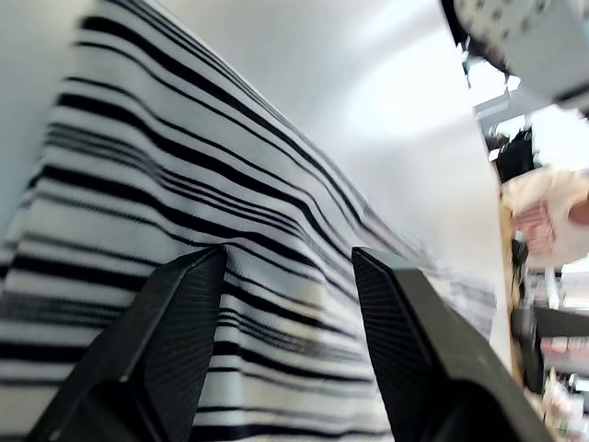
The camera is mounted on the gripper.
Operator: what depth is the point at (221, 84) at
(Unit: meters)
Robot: 0.109 m from the camera.
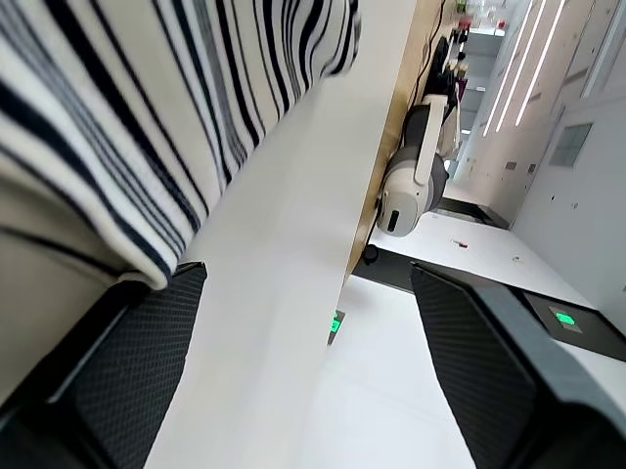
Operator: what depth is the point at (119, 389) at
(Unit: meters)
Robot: 0.060 m from the camera.
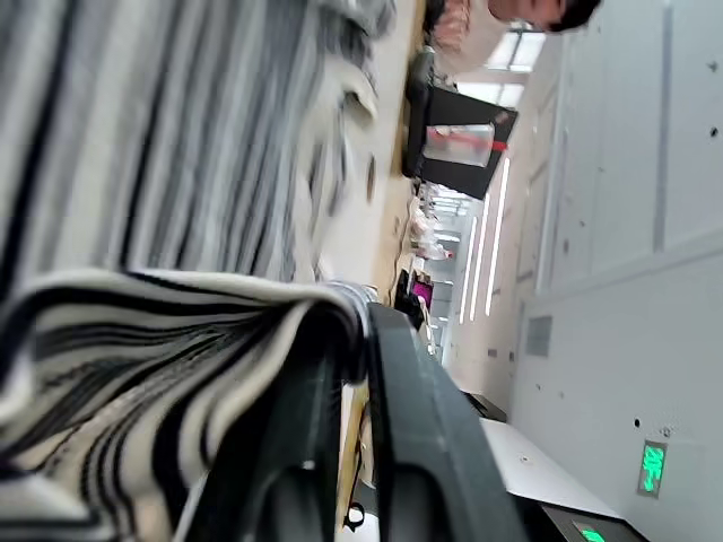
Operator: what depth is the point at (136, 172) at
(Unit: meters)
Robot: 0.090 m from the camera.
